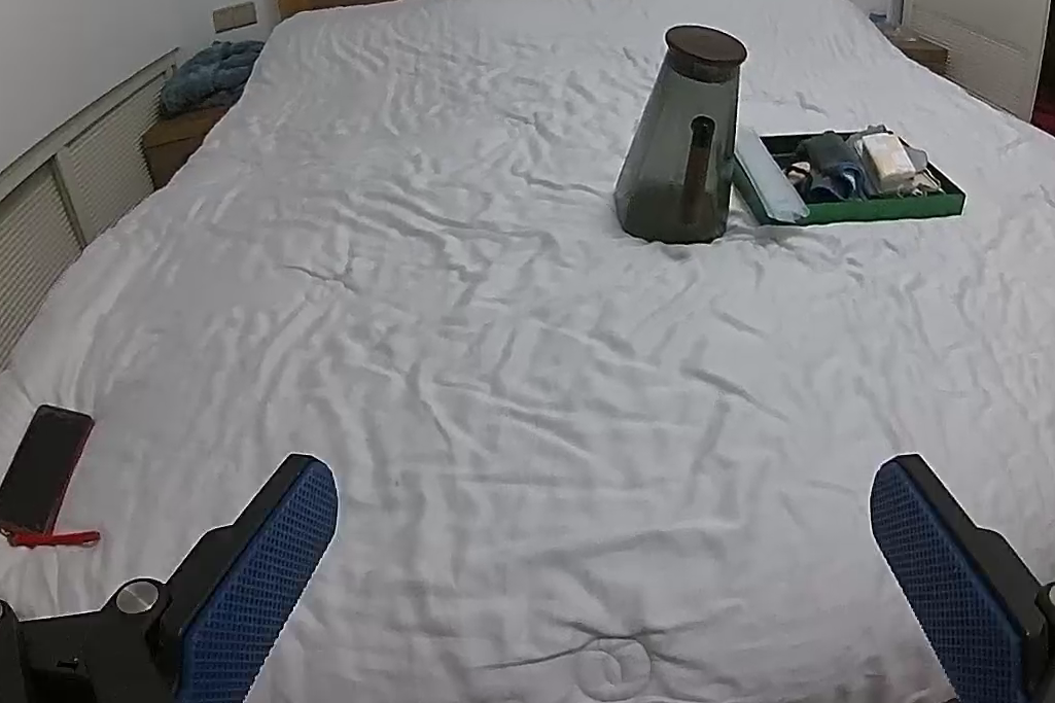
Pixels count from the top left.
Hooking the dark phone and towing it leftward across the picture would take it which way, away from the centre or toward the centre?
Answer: Away from the centre
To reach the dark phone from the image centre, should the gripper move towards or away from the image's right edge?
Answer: Away from
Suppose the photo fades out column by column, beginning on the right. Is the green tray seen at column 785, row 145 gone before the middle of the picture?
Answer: Yes
